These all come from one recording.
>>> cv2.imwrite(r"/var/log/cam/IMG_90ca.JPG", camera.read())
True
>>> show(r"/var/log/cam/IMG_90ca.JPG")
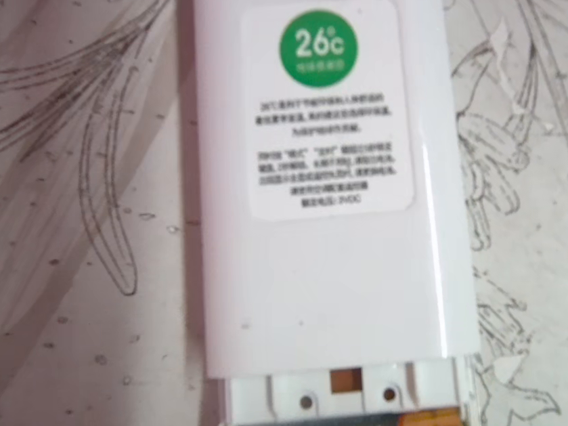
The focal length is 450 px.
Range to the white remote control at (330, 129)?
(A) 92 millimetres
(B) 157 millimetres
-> A
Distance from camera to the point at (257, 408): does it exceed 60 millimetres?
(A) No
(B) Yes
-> B
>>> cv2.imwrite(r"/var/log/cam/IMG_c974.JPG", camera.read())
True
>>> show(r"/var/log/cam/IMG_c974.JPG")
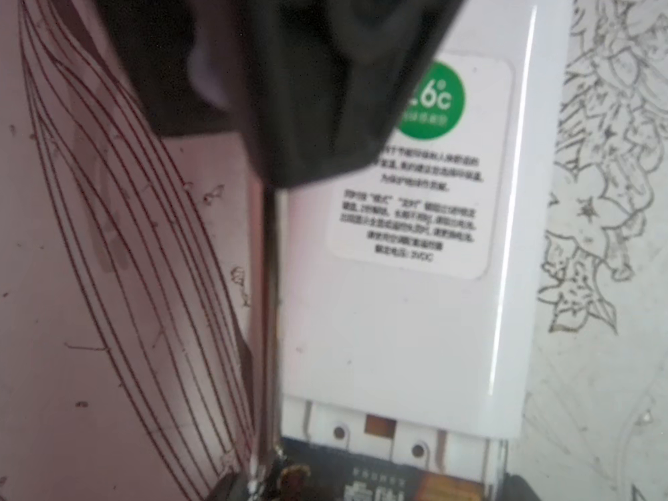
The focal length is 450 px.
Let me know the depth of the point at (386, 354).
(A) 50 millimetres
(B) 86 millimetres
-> B
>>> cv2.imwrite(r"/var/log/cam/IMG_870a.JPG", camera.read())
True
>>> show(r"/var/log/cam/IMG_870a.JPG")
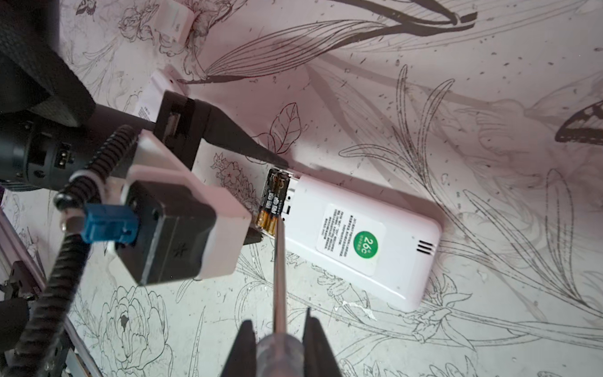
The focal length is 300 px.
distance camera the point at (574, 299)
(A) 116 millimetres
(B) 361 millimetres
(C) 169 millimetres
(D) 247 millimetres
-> C
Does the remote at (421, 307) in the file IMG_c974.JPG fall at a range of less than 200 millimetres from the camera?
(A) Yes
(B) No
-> A
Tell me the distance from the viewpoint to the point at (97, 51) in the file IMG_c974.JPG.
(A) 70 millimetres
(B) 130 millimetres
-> B
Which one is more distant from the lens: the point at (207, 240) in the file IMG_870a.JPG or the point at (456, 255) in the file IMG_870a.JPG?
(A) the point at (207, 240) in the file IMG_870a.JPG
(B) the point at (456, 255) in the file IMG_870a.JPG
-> B
